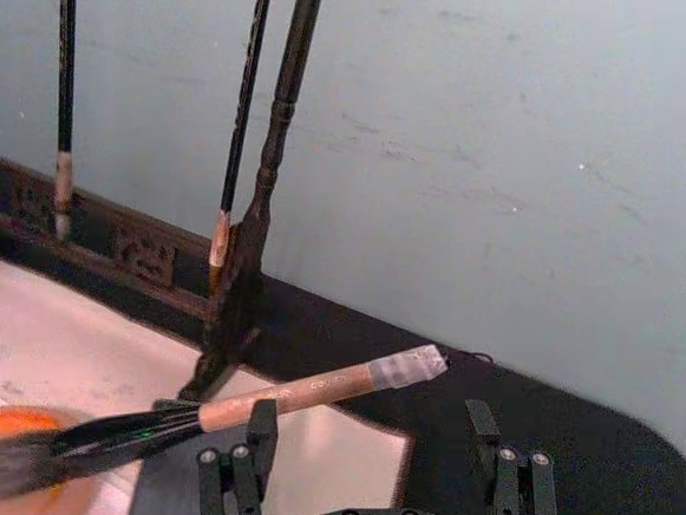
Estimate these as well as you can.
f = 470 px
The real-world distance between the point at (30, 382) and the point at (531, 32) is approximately 44 cm.
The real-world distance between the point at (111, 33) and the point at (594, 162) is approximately 48 cm.
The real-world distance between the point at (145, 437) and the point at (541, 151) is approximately 36 cm.
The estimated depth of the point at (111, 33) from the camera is 48 cm.
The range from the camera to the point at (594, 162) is 38 cm.
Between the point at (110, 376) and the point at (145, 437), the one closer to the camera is the point at (145, 437).
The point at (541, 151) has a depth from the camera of 39 cm.
